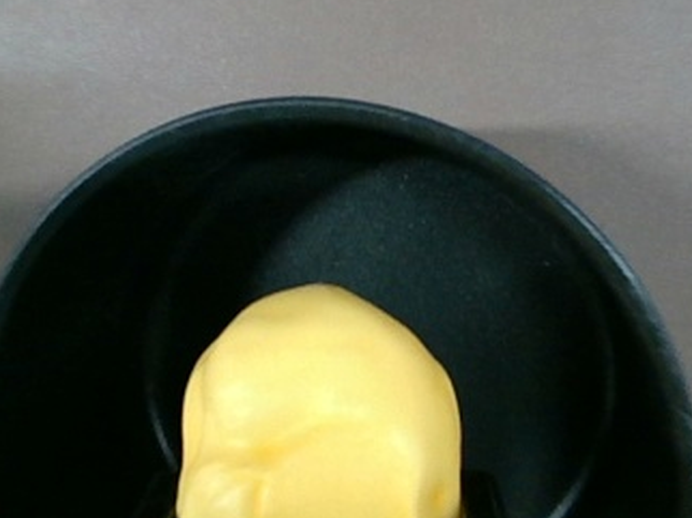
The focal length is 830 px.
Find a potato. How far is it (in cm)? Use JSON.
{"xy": [323, 491], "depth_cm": 13.2}
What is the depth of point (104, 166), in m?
0.188
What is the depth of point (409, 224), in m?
0.242
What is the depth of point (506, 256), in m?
0.238
